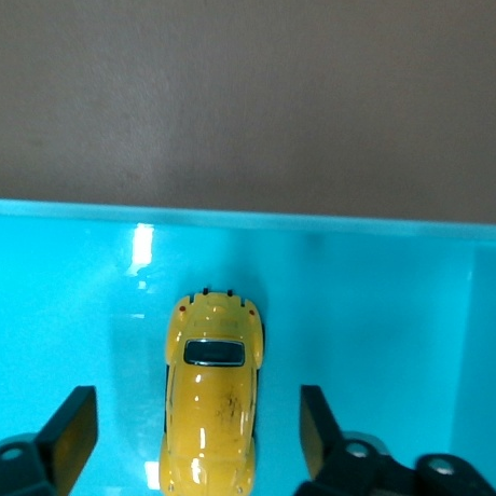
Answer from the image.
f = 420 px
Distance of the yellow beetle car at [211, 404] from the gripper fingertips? My estimate: 0.007 m.
